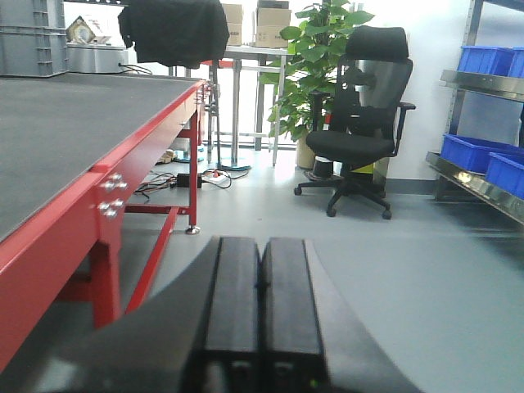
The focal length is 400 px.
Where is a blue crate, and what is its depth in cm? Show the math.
Position in the image: (492, 60)
Edges: (484, 73), (487, 46)
Size in the image = sqrt((487 - 484)^2 + (73 - 46)^2) = 27 px
True size ≈ 14.5 cm
Distance from the camera = focal length * true size / size in the image = 400 * 14.5 / 27 = 214.8 cm
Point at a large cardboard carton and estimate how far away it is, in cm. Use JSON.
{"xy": [235, 16], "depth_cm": 307.3}
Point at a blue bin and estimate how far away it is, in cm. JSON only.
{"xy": [504, 173], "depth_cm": 204.1}
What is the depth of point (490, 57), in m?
2.178
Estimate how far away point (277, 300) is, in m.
0.089
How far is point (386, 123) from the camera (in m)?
2.647
